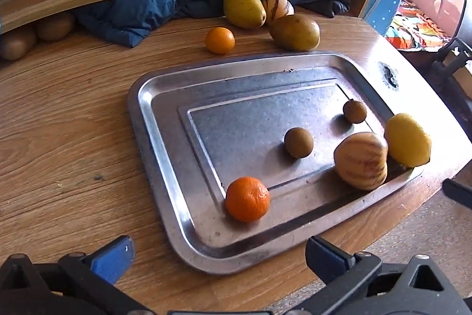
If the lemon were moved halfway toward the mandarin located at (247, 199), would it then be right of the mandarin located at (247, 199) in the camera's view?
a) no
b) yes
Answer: b
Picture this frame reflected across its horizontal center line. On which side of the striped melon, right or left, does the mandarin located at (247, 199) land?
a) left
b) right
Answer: a
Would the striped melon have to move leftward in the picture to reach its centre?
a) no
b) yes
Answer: b
